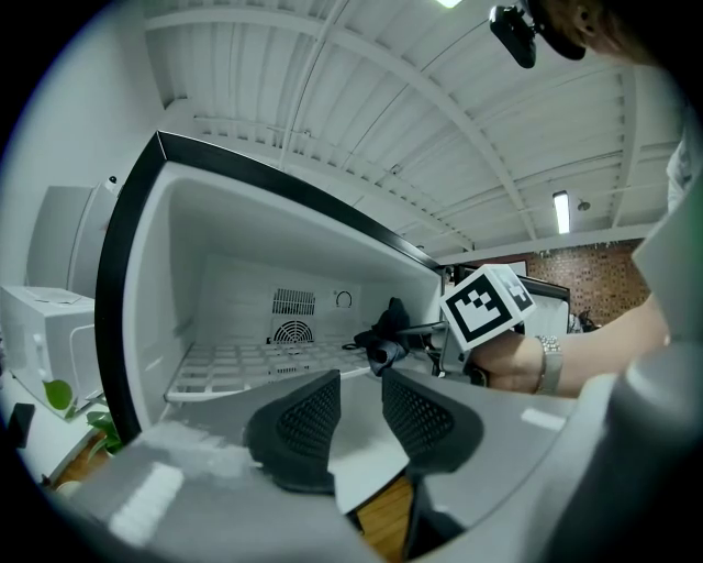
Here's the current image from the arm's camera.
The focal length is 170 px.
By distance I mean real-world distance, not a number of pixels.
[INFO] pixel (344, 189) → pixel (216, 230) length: 2805 millimeters.
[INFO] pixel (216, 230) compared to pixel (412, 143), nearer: Pixel (216, 230).
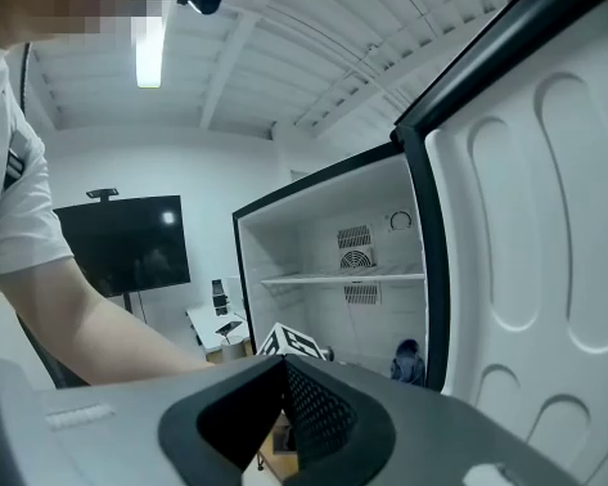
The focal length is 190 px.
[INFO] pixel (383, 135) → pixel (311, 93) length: 1696 millimeters.
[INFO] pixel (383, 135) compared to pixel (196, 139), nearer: Pixel (196, 139).
